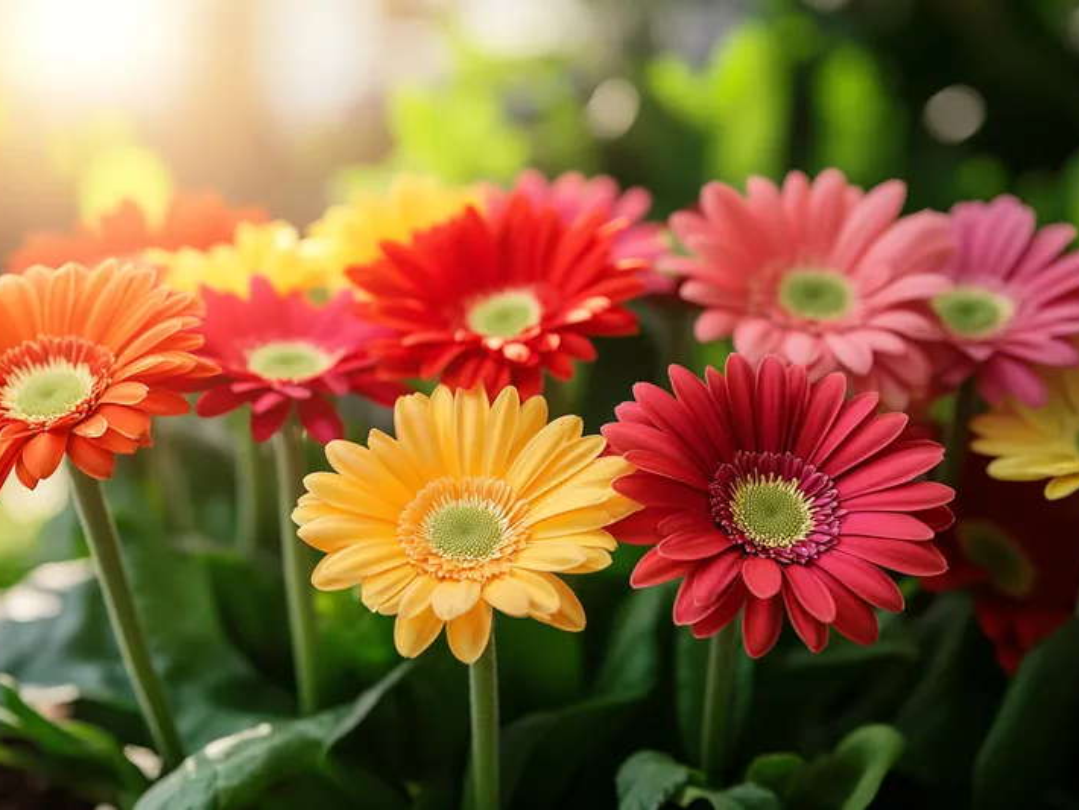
Input: Does the pale pink flower seen at (818,278) appear closer to the camera than the crimson gerbera flower seen at (775,500) in this picture?
(A) Yes
(B) No
Output: B
Input: Does the orange gerbera flower seen at (136,234) appear closer to the camera than the flower center disc seen at (464,528) in this picture?
(A) Yes
(B) No
Output: B
Input: Quick one: depth of the flower stem seen at (125,616)?
(A) 26.2 centimetres
(B) 12.5 centimetres
(C) 54.8 centimetres
Output: C
Input: Note to self: check how much farther the spot at pixel (438,287) is from the camera than the spot at pixel (610,520).
(A) 5.8 centimetres
(B) 3.8 centimetres
(C) 8.7 centimetres
Output: C
